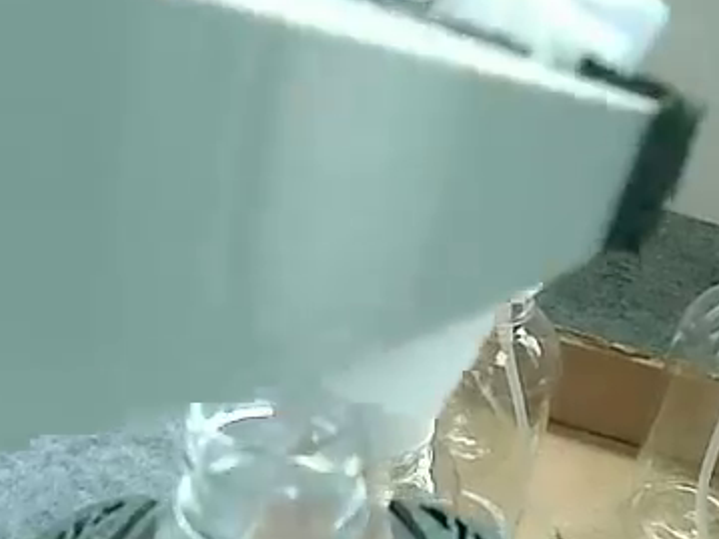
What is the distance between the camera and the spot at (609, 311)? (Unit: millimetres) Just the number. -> 407
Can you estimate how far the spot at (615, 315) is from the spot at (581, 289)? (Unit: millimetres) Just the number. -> 22
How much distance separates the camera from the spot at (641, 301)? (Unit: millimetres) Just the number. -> 414
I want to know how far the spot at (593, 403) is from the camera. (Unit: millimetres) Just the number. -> 335
